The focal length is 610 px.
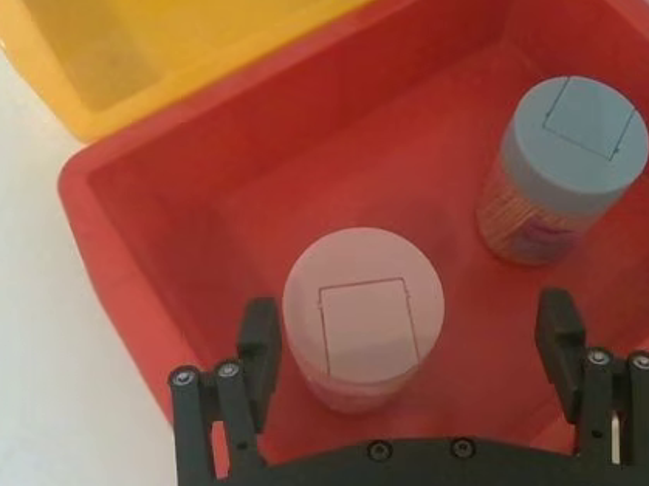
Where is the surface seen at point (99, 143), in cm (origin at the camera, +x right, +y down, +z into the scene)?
(-8.0, -3.6, 22.3)

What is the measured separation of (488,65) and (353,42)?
9.7 cm

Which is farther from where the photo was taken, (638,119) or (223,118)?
(223,118)

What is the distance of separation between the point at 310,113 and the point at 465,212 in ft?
0.28

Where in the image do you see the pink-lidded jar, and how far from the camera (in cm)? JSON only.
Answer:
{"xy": [363, 319], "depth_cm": 18.2}

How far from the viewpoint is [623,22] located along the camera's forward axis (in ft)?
0.80

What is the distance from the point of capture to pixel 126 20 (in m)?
0.33

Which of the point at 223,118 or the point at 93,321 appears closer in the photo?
the point at 223,118

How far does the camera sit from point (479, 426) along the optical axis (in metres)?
0.25

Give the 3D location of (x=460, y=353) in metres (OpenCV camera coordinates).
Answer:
(0.058, 0.047, 0.259)

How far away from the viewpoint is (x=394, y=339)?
0.18 metres

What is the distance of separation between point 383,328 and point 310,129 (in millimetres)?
129

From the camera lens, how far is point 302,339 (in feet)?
0.60

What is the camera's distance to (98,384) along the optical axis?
0.26 meters

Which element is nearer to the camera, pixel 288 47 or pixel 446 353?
pixel 288 47

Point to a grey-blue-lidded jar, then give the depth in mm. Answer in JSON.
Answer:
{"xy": [575, 158], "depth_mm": 200}

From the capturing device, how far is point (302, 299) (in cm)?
18.6

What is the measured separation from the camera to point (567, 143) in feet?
0.66

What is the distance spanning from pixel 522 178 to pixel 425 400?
4.01 inches
